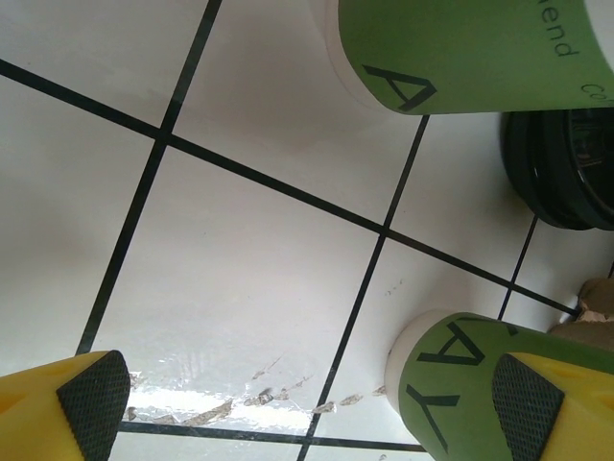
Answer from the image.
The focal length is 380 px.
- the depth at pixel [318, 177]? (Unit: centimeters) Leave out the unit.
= 15.2
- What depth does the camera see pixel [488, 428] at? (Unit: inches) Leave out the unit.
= 5.2
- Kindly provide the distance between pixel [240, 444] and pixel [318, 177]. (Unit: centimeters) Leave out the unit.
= 11.4
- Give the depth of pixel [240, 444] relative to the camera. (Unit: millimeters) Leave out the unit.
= 155
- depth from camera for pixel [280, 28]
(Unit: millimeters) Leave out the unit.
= 137
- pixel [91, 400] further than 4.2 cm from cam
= yep
